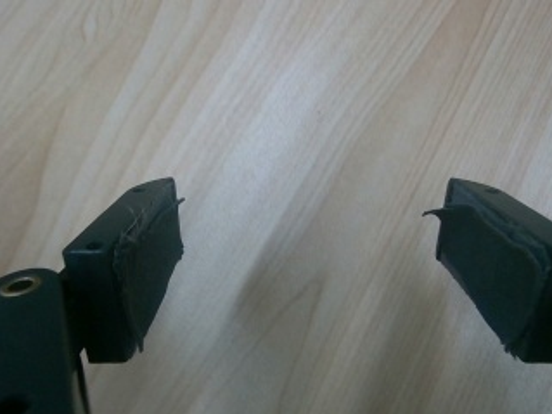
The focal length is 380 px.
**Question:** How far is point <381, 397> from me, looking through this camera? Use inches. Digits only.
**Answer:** 4.2

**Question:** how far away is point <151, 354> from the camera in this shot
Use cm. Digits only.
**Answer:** 12.4

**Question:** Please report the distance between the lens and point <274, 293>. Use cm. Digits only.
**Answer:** 12.3

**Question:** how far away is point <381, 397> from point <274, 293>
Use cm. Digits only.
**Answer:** 4.4

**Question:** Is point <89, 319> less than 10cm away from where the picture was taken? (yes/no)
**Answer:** Yes.

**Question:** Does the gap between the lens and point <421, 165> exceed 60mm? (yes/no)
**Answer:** Yes.

